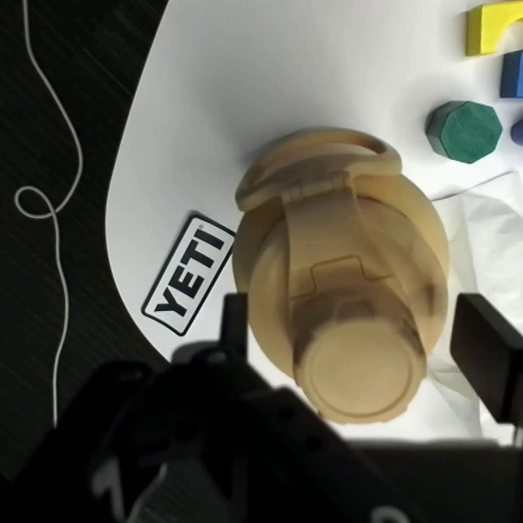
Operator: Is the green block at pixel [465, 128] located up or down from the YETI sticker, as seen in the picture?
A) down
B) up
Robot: B
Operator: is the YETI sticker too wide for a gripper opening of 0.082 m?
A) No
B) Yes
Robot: A
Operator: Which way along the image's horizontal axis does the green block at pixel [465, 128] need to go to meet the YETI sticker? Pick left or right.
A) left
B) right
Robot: A
